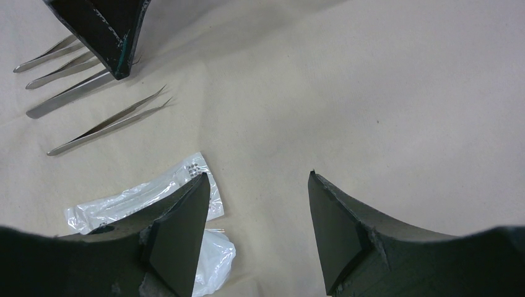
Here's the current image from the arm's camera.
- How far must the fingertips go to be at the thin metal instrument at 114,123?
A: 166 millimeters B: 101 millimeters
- A
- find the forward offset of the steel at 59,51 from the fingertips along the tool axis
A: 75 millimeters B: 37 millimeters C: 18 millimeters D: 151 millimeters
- D
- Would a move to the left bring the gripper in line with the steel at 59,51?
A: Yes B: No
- A
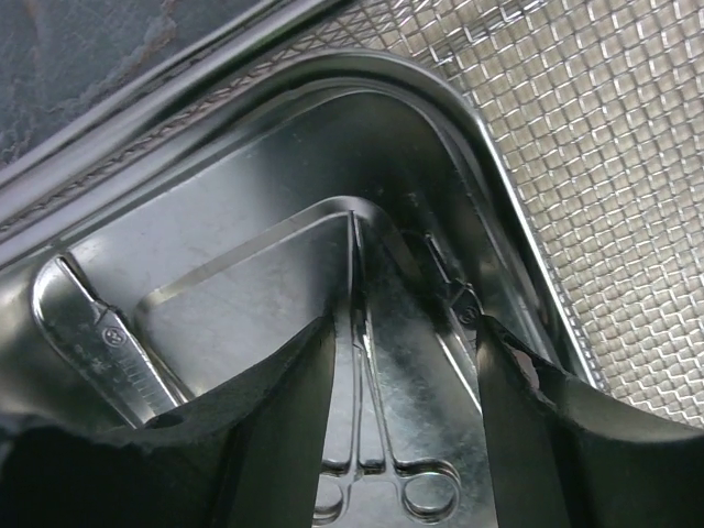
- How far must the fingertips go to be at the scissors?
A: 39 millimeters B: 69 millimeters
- B
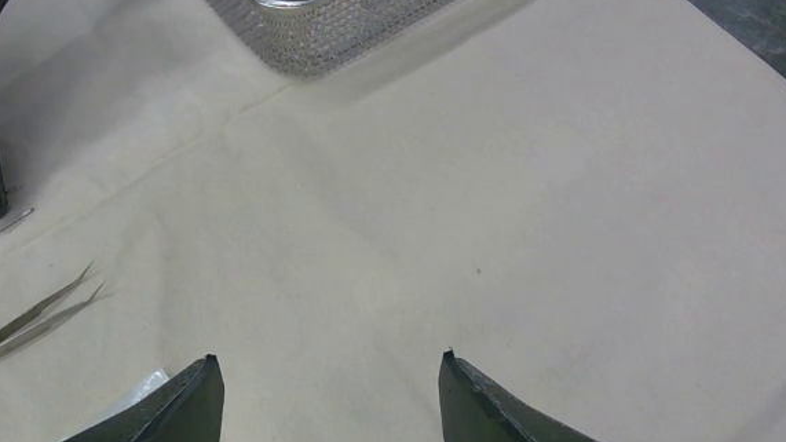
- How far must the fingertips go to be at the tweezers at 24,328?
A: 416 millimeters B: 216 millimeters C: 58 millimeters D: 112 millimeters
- B
